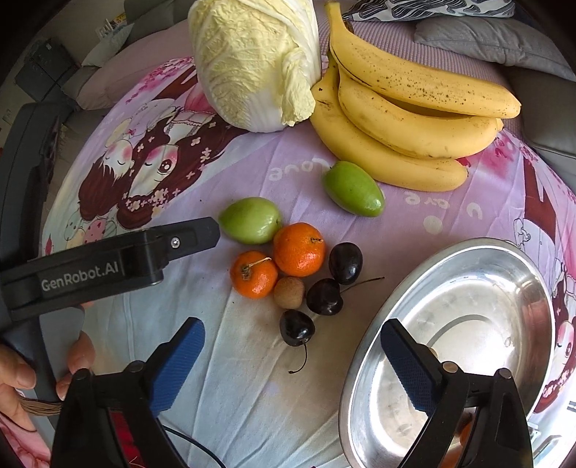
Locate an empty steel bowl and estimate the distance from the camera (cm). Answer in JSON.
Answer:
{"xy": [451, 348], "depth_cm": 13.6}

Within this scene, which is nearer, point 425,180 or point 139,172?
point 425,180

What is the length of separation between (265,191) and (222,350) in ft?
0.492

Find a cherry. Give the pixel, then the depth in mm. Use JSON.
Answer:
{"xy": [297, 328], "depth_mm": 149}

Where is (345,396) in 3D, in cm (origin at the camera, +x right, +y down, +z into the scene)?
(3.8, 10.7, 11.7)

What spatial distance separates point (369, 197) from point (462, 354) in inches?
6.42

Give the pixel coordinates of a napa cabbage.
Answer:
(256, 59)

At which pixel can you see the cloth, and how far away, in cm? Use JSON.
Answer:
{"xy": [250, 381], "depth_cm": 15.6}

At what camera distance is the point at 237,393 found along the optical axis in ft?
0.504

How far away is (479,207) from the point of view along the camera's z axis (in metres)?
0.167

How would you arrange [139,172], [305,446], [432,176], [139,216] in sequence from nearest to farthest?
[305,446] → [432,176] → [139,216] → [139,172]

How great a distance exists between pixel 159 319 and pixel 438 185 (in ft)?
0.986

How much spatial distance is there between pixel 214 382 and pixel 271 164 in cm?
21.3

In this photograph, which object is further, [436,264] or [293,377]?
[293,377]

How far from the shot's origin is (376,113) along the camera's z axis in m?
0.148

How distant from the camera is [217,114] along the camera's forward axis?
0.263 meters

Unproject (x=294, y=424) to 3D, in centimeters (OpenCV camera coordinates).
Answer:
(0.5, 15.7, 13.7)

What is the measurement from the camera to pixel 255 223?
0.171 meters

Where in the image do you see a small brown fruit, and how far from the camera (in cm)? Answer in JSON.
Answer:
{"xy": [289, 292], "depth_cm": 16.2}

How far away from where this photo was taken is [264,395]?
5.92 inches

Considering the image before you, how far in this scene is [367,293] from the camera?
165 millimetres

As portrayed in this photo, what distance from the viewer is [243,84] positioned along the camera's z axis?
0.461 feet
